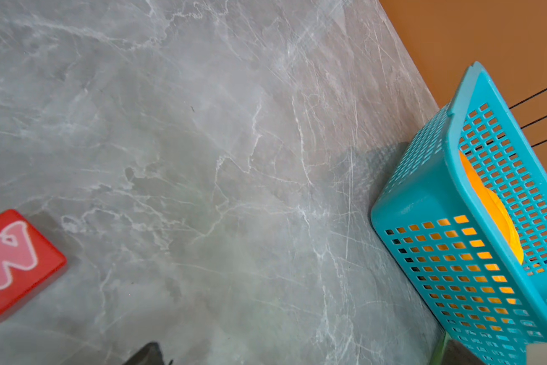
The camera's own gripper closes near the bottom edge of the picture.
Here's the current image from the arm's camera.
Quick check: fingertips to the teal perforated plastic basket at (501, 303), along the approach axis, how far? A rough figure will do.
The teal perforated plastic basket at (501, 303) is 10 centimeters ahead.
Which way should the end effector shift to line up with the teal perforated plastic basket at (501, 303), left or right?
Right for the teal perforated plastic basket at (501, 303).
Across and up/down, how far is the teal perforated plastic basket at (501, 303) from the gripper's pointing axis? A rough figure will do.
Aligning the claw with the teal perforated plastic basket at (501, 303) in the end effector's frame takes 15 centimeters to the right and 8 centimeters down.
